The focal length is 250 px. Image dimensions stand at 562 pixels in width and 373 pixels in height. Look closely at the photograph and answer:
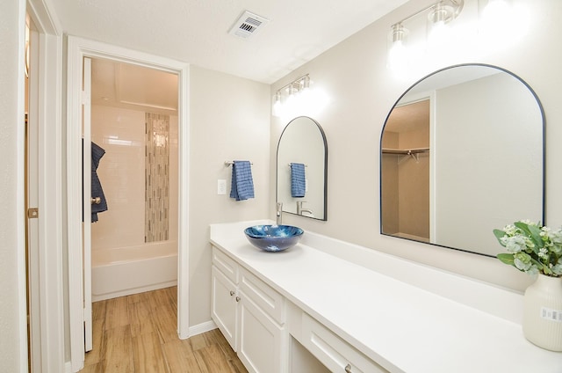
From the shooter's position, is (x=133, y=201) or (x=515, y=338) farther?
(x=133, y=201)

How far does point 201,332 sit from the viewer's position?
2139 mm

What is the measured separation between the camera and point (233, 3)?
4.38ft

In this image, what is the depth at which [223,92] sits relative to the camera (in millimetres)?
2195

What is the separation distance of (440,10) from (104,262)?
3.81 meters

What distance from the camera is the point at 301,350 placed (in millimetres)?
1255

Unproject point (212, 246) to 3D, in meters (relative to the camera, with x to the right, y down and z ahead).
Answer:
(-0.59, 0.51, 2.17)

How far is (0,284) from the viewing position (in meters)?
0.63

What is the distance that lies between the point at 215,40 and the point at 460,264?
1.89m

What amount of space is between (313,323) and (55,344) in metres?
1.72

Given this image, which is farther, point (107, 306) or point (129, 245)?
point (129, 245)

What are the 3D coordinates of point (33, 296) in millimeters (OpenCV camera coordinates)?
(-1521, 678, 1562)

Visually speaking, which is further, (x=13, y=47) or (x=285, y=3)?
(x=285, y=3)

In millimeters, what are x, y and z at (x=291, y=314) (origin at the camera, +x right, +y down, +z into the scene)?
(51, 598, 1189)

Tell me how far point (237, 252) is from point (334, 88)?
1306mm

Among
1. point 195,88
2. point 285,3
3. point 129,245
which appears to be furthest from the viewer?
point 129,245

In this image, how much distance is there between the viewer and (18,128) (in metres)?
0.74

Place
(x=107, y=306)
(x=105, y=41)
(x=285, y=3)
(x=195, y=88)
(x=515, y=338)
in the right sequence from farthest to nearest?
(x=107, y=306)
(x=195, y=88)
(x=105, y=41)
(x=285, y=3)
(x=515, y=338)

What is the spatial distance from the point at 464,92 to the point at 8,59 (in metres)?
1.58

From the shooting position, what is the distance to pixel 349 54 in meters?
1.62

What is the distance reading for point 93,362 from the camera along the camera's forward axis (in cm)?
179

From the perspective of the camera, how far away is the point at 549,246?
30.5 inches

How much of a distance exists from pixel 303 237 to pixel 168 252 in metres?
2.40
